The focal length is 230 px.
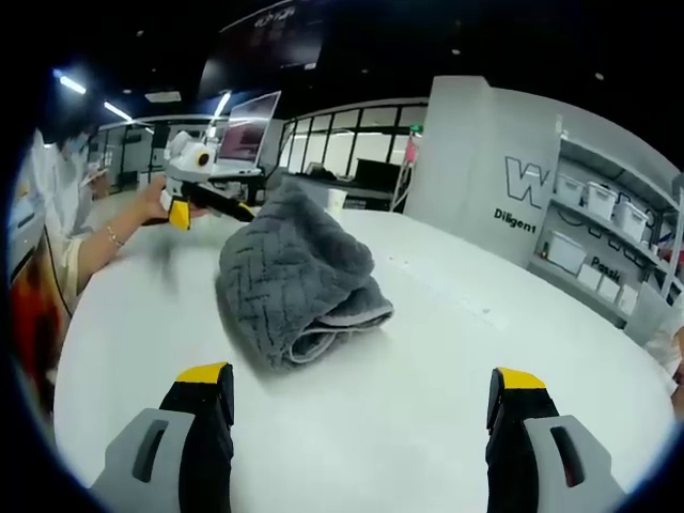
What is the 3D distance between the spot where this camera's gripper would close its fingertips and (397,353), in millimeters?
113

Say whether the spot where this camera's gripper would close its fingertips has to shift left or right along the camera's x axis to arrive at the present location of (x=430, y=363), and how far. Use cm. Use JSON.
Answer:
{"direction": "right", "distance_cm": 7.2}

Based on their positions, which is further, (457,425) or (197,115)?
(197,115)

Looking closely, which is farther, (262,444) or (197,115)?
(197,115)

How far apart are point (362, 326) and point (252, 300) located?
111 mm

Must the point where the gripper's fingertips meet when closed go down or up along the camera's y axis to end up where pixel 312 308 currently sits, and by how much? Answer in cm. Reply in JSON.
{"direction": "up", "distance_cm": 2.3}

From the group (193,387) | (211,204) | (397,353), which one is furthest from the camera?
(211,204)

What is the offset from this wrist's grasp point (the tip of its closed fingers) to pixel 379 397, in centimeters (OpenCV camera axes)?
(1.2, 5.7, 4.3)

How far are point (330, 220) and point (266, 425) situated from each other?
6.90 inches

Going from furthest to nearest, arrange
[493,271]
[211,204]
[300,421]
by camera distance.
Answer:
[493,271] > [211,204] > [300,421]

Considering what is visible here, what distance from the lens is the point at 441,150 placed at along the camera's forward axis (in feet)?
7.707

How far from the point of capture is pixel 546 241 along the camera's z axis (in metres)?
1.580

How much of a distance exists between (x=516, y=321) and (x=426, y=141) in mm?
2752

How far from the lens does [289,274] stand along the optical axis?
0.580ft

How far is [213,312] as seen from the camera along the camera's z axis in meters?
0.217

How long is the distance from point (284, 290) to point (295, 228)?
0.058 metres

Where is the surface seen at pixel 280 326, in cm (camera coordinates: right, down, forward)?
(-5.5, 4.6, 16.0)

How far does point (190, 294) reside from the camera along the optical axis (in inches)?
9.16

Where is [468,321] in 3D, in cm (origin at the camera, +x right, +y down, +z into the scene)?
(18.0, 8.6, 31.4)

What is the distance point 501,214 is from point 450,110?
1.423 m

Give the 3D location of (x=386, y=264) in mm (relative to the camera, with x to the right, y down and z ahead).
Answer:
(68, -3, 463)

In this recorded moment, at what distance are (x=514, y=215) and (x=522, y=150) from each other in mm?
767

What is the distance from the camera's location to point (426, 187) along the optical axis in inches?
101.16

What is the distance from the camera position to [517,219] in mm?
1938

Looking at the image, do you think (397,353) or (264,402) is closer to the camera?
(264,402)

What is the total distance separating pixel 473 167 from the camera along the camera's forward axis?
7.085ft

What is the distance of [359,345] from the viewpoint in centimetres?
22.9
